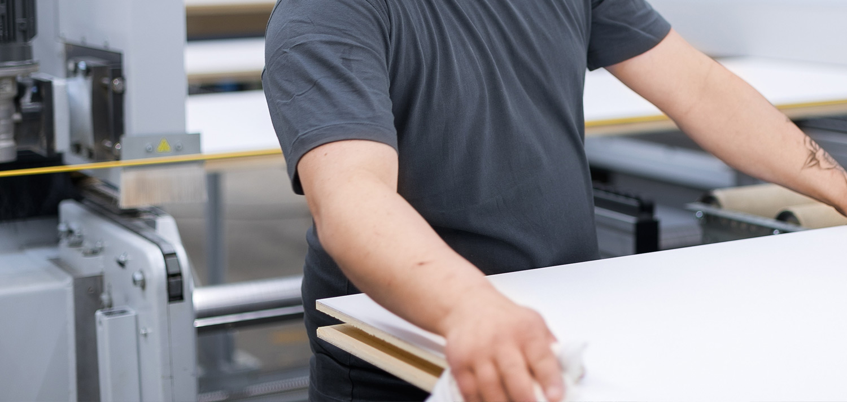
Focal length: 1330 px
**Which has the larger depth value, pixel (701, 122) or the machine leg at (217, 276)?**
Of pixel (701, 122) and the machine leg at (217, 276), the one sitting further away is the machine leg at (217, 276).

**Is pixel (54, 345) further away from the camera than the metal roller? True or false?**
False

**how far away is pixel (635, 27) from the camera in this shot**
Pixel (635, 27) has a depth from the camera of 1.74 m.

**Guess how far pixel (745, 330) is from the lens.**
The distance from the camera to pixel (745, 330) is 1.40 m.

